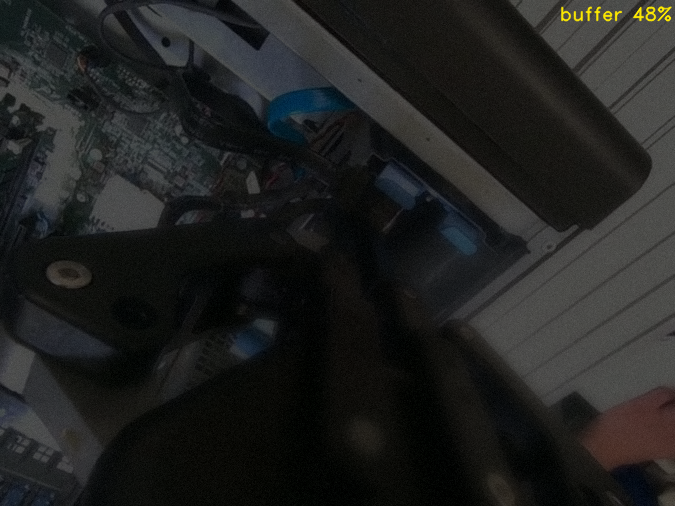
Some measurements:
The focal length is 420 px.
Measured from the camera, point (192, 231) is 97 mm away.
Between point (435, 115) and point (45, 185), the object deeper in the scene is point (45, 185).
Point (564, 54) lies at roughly 263 mm from the camera.
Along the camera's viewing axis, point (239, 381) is 73 mm out.
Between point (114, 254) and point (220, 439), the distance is 40 mm.
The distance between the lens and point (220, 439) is 62 mm.
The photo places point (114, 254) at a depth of 78 mm.
